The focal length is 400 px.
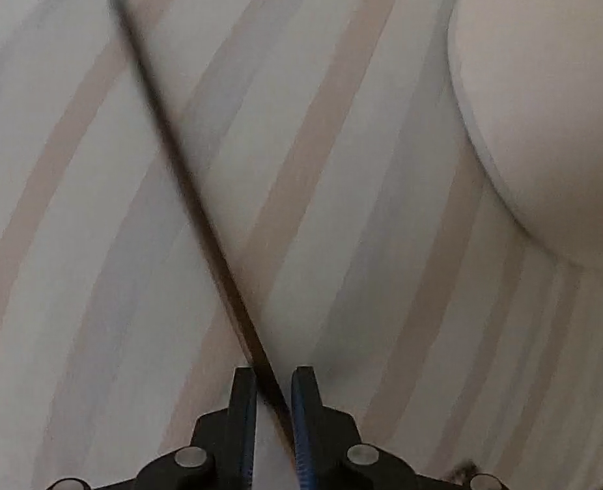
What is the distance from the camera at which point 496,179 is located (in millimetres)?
153

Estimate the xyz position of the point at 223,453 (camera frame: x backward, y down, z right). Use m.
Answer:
(-0.077, 0.045, -0.016)

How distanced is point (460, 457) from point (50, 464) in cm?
16.4

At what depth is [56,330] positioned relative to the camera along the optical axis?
4.24 inches

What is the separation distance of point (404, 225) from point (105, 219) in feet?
0.34

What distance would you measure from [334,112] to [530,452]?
0.19 m

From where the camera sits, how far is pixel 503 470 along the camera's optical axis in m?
0.16

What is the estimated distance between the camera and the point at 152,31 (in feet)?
0.41

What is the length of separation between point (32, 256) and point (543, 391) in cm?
22.7

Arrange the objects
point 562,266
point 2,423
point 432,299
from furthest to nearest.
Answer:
point 562,266 → point 432,299 → point 2,423

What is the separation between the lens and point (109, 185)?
0.12 metres

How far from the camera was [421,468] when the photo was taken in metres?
0.14

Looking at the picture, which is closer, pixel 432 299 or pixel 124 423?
pixel 124 423

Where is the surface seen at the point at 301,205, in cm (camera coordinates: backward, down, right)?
(-13.4, -1.3, 0.0)

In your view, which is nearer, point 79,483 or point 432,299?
point 79,483

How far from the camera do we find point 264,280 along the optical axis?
128mm

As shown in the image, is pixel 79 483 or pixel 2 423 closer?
pixel 79 483

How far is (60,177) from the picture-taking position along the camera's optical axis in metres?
0.11

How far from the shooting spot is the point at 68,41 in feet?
0.38

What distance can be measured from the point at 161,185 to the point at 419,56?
0.12m

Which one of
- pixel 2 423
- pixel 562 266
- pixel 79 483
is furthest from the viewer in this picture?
pixel 562 266

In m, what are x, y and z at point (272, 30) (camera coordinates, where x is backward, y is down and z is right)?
(-0.136, -0.082, -0.009)

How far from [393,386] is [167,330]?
0.274 ft
